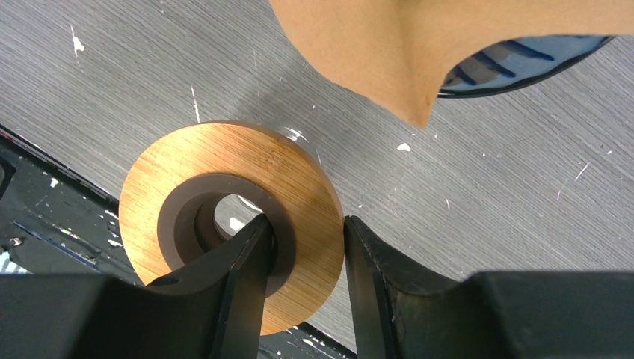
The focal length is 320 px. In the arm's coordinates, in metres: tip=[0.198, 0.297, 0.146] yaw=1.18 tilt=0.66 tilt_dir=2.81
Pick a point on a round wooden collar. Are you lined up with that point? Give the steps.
Round wooden collar: at (212, 152)
Going straight down, the gripper lands at: (306, 222)
Offset right in the picture ~ -0.038 m
Offset up in the picture ~ 0.034 m
Picture right, in the arm's axes = (cos(yaw), sin(yaw)) = (cos(1.18), sin(1.18)) = (0.381, 0.925)
Picture up, in the arm's axes = (-sin(yaw), cos(yaw)) = (-0.925, 0.381)
Move = offset right * picture right + offset up * picture up = -0.038 * (0.381, 0.925) + 0.034 * (-0.925, 0.381) = (-0.046, -0.022) m
New position = tip + move = (0.198, 0.297) + (-0.046, -0.022) = (0.152, 0.275) m
Distance to move = sqrt((-0.046)**2 + (-0.022)**2) = 0.051 m
Lined up (within 0.02 m)? 0.051 >= 0.02, so no
